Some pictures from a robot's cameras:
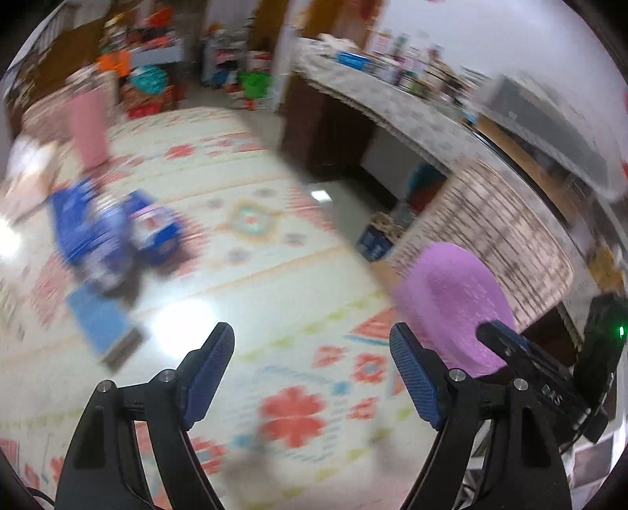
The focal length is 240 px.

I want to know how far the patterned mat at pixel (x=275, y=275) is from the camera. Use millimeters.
244 mm

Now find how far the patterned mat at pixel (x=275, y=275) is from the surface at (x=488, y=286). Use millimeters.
358 mm

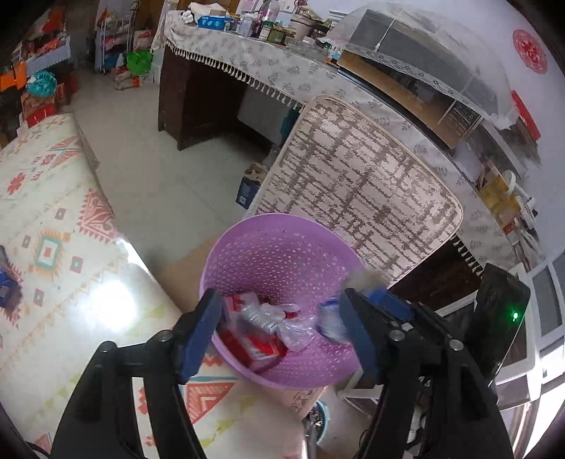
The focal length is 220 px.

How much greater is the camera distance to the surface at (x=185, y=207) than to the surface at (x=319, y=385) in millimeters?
955 mm

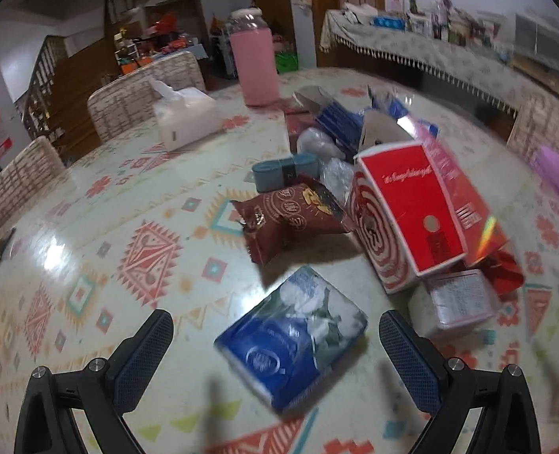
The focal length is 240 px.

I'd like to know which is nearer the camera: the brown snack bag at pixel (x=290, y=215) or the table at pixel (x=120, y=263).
the brown snack bag

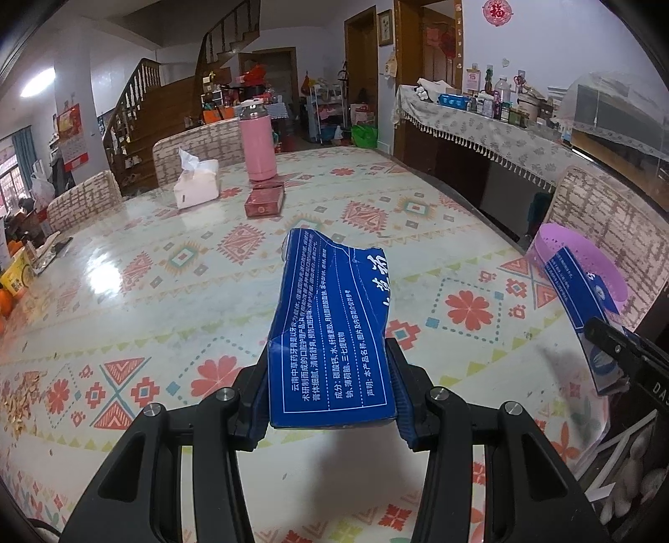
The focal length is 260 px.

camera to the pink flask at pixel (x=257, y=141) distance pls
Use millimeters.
463 mm

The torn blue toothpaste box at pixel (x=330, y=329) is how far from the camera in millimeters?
102 mm

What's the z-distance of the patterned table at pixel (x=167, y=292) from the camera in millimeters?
274 mm

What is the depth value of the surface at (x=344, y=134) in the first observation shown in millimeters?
1426 mm

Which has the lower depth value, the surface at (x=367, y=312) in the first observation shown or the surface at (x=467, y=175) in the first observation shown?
the surface at (x=367, y=312) in the first observation shown

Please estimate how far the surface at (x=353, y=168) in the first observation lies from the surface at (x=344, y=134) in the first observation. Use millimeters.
386 mm

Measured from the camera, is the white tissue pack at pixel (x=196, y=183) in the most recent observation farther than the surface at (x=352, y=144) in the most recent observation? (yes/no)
no

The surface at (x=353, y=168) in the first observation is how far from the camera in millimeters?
1781 mm

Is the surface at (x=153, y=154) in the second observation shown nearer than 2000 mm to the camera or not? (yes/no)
yes

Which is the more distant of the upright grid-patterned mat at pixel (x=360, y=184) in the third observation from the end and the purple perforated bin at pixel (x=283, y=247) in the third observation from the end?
the upright grid-patterned mat

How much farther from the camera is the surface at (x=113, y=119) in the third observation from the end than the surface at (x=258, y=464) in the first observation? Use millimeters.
1172 mm

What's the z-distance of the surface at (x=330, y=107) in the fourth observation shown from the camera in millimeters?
3323 mm

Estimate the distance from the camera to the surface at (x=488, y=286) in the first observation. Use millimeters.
337 mm

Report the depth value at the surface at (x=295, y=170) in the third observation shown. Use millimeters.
223 mm

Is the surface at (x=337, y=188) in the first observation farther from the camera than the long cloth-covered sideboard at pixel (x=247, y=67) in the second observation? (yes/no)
yes

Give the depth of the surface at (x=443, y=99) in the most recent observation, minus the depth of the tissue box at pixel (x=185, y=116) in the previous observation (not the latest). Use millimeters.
785 mm

